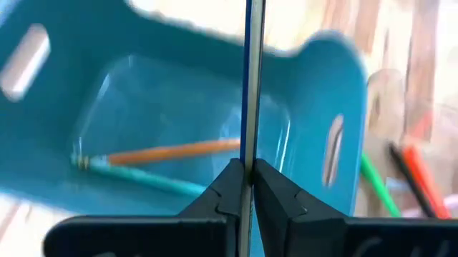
Is the gripper more to the left than the orange pencil at (172,150) is? Return JSON.
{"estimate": false}
Would the gripper still be short of the orange pencil at (172,150) after advancing 0.32 metres in the direction it points? Return JSON.
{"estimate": false}
